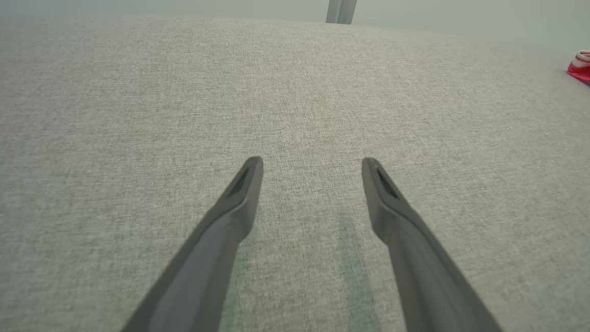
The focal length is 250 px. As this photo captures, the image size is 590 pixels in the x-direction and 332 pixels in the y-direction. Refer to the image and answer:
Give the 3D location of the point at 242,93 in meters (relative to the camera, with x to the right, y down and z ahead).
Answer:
(-0.038, -0.053, 0.179)

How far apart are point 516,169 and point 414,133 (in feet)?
0.24

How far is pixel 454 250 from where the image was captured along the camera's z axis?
0.12m

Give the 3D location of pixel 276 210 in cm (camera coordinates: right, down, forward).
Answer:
(-0.9, 2.2, 12.5)

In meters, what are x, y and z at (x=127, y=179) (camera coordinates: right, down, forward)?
(-0.084, 0.007, 0.126)

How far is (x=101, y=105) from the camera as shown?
0.16 m

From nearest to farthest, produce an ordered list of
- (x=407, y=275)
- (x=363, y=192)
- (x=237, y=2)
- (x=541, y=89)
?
(x=407, y=275), (x=363, y=192), (x=541, y=89), (x=237, y=2)

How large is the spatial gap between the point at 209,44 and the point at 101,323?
21.8 cm

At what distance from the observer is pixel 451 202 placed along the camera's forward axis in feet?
0.46

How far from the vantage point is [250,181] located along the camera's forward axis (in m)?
0.09

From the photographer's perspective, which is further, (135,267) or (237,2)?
(237,2)

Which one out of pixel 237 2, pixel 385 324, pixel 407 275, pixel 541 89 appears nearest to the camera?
pixel 407 275

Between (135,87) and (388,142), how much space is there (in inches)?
7.03

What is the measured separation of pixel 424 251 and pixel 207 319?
0.190 feet

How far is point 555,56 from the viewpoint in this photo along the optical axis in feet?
1.19

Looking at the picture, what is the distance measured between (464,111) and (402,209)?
0.17m

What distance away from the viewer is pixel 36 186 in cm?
11.8

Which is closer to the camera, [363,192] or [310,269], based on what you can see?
[310,269]

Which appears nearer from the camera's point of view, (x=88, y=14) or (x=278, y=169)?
(x=278, y=169)

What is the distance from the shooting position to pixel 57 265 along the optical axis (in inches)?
3.92

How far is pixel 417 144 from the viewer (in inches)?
6.49

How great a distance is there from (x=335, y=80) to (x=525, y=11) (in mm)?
874

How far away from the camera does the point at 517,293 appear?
114 mm
